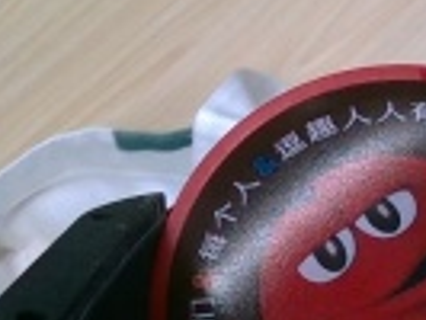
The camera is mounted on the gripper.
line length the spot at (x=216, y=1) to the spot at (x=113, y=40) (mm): 61
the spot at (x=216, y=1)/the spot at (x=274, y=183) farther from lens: spot at (x=216, y=1)
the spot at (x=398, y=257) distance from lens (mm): 81
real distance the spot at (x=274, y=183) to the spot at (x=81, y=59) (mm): 339
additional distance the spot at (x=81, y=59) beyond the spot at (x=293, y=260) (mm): 328
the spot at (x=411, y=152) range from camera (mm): 83
